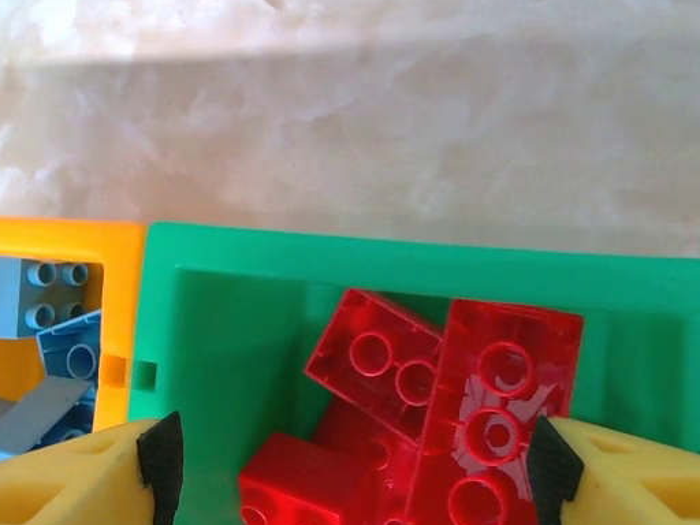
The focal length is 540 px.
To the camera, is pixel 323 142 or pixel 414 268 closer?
pixel 414 268

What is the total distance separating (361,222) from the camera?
190mm

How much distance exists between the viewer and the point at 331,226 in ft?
0.635

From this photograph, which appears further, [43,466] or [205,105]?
[205,105]

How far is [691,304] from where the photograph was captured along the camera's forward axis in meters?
0.091

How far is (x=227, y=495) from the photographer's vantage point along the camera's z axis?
0.146 meters

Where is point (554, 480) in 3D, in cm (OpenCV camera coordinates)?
(3.2, 3.4, 8.6)

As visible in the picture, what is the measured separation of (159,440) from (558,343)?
0.298 ft

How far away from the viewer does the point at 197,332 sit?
0.422ft

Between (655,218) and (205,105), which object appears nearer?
(655,218)

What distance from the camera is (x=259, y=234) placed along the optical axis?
11.5 centimetres

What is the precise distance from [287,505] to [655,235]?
0.433 feet

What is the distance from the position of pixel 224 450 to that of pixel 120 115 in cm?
15.1

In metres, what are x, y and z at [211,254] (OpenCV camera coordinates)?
(-0.030, -0.002, 0.118)

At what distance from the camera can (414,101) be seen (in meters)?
0.186

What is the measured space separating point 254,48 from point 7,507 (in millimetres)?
177

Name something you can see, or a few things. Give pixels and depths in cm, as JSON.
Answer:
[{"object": "blue legos", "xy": [43, 298], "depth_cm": 20.2}, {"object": "green bin", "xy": [446, 265], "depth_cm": 10.4}, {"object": "red legos", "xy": [494, 408], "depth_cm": 12.8}]

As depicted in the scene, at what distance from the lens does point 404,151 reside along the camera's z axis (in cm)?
18.6
